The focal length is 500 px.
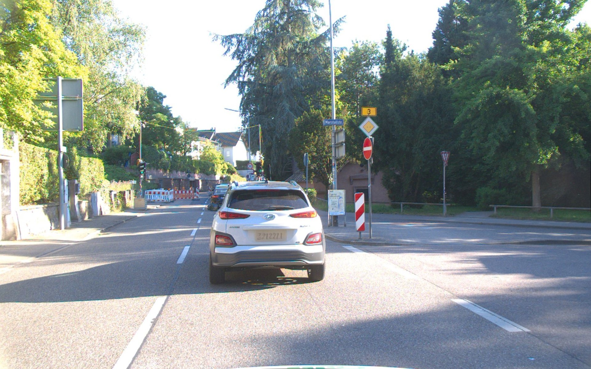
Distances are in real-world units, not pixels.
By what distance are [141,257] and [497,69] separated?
2117cm

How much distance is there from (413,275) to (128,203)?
3235 centimetres

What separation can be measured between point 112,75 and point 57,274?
18602mm

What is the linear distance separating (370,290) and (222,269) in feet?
7.11

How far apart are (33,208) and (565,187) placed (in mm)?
27729

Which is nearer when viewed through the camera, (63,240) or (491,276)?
(491,276)

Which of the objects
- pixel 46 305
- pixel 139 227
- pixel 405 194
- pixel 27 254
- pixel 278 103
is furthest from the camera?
pixel 278 103

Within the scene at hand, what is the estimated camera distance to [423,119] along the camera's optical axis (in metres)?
26.7

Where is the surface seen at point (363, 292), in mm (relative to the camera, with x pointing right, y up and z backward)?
(900, -1511, -7109)

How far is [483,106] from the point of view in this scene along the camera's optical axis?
976 inches

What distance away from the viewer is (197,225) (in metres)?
20.4

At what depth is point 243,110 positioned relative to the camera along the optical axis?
60246 mm

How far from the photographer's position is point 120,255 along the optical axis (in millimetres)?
11575

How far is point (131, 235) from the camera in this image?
17.1 meters

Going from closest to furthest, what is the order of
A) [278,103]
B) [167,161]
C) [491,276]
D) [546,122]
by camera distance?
1. [491,276]
2. [546,122]
3. [278,103]
4. [167,161]

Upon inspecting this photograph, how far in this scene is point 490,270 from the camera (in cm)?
895

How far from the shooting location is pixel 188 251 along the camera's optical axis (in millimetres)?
11814

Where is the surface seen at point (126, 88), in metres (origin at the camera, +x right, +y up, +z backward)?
(-8.91, 4.54, -25.41)

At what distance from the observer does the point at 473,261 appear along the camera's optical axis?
10198 millimetres

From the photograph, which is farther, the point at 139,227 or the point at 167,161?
the point at 167,161

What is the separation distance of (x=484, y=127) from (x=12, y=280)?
69.9 ft

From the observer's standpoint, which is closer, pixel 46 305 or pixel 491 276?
pixel 46 305

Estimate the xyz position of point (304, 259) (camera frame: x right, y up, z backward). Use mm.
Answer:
(58, -1048, -6943)
